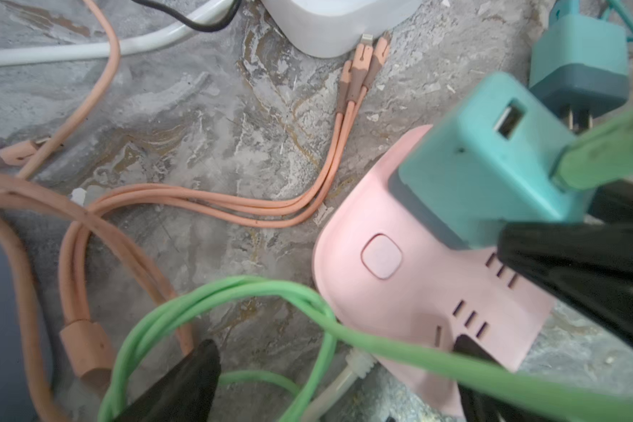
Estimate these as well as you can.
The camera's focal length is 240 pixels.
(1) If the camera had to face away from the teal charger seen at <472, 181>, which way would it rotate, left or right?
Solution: left
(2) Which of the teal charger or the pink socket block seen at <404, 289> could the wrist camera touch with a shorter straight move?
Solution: the teal charger
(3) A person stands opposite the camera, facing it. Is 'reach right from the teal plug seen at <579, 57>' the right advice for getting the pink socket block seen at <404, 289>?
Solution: yes
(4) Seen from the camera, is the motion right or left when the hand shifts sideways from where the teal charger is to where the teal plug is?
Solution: right
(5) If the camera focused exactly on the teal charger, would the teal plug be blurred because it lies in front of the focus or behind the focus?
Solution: behind the focus
